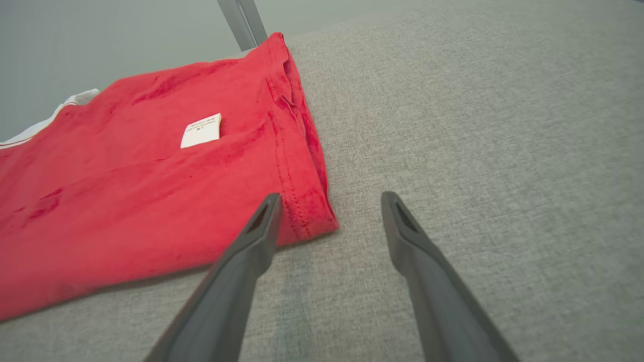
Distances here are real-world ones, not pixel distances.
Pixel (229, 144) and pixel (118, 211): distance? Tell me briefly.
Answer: Roughly 3.0 in.
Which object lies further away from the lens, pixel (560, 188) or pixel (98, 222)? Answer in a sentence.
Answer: I think pixel (98, 222).
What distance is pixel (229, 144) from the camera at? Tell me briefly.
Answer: Around 6.2 in.
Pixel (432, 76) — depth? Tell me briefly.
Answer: Roughly 6.8 in from the viewpoint.
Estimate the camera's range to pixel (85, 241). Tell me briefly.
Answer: 5.4 in.
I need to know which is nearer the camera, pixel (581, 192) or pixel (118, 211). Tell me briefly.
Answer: Pixel (581, 192), I think.
